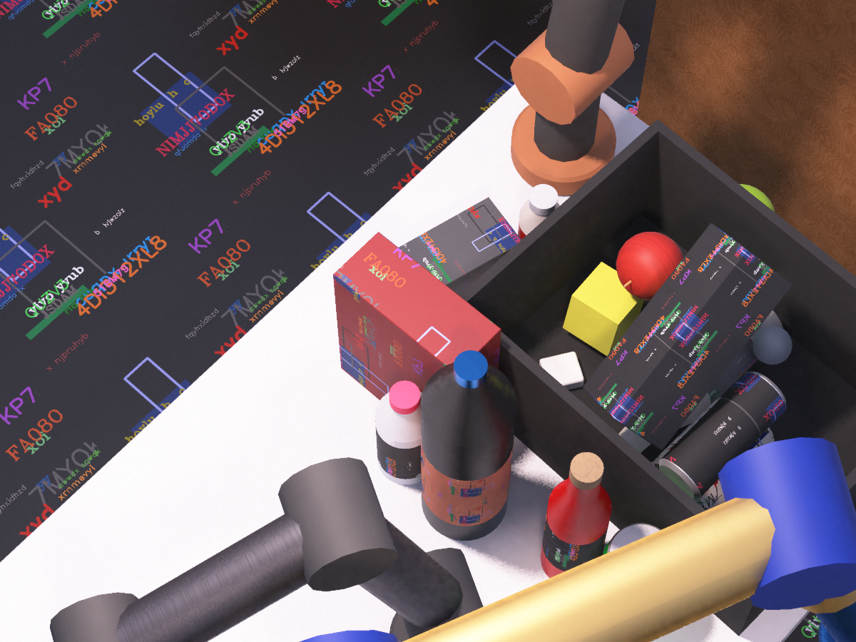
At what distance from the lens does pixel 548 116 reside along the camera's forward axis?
2.046 metres

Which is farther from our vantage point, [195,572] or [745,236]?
[745,236]

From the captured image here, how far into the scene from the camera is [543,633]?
132.1cm

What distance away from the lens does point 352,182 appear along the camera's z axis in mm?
2940

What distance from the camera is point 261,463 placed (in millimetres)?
2014

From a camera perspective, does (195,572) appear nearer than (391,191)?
Yes

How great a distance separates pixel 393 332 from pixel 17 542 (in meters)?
1.001

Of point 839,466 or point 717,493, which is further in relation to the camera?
point 717,493

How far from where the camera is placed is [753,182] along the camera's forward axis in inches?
102.04

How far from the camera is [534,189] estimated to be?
2.021 m

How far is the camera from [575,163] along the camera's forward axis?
2.141 m

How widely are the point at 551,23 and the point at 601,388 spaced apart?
0.373m

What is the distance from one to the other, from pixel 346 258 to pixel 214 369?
191 millimetres

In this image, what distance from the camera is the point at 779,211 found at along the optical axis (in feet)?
8.519

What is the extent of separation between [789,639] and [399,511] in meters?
0.837

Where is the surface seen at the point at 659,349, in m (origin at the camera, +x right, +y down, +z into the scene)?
(0.217, 0.027, 1.837)

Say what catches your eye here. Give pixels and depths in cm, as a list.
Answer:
- box (686, 337): 182.8 cm

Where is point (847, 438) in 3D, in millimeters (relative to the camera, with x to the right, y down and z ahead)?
(433, 121, 2024)
